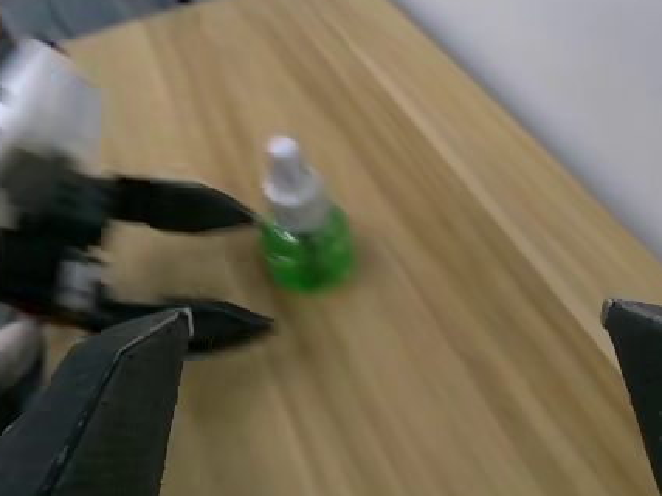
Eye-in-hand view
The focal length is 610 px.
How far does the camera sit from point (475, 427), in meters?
0.273 meters
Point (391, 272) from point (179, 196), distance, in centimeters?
12.4 centimeters
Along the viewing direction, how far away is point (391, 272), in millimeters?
339 millimeters
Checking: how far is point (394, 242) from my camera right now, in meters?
0.353 meters
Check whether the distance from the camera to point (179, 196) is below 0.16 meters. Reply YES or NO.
NO
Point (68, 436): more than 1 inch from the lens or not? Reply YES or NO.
YES
